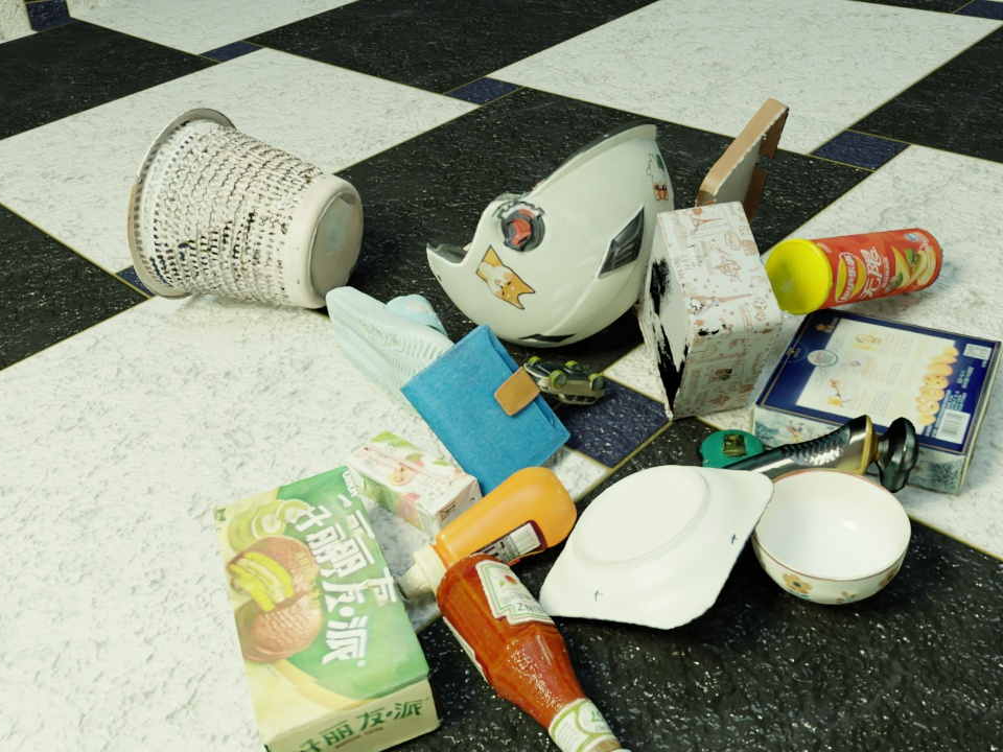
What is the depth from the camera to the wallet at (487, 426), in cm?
83.8
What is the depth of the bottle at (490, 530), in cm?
75.7
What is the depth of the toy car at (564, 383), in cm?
90.2
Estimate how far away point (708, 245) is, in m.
0.821
